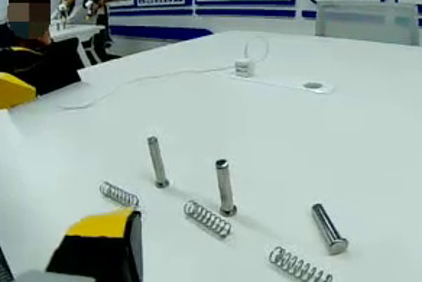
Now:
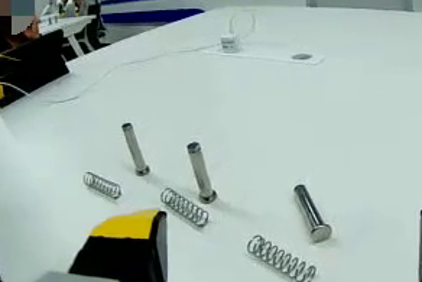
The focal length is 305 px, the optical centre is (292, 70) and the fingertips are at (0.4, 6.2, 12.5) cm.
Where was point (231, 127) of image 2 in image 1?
[249, 147]
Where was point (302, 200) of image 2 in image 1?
[320, 217]
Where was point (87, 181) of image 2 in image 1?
[103, 190]
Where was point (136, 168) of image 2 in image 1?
[156, 180]
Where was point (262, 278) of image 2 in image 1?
out of view
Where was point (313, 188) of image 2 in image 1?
[329, 206]
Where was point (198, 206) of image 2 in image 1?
[221, 218]
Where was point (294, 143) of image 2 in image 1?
[310, 166]
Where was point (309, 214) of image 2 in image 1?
[327, 230]
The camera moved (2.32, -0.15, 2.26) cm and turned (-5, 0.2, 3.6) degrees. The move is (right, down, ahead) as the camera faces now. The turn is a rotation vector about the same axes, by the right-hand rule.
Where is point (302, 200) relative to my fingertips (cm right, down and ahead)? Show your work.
Match in image 1: (320, 217)
Lens distortion: too large to triangulate
Estimated depth ≈ 23.2 cm
Right of the camera ≈ 0.8 cm
Down from the camera ≈ 10.6 cm
From the fingertips = (right, down, depth) - fingertips = (0.8, 10.6, 23.2) - (0.4, 6.2, 12.5) = (0.4, 4.4, 10.7) cm
If I closed now, would that point be between the fingertips? no
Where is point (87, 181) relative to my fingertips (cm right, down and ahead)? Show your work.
Match in image 1: (103, 190)
Lens distortion: too large to triangulate
Estimated depth ≈ 25.3 cm
Right of the camera ≈ -21.8 cm
Down from the camera ≈ 11.8 cm
From the fingertips = (right, down, depth) - fingertips = (-21.8, 11.8, 25.3) - (0.4, 6.2, 12.5) = (-22.2, 5.6, 12.8) cm
If I closed now, would that point be between the fingertips? no
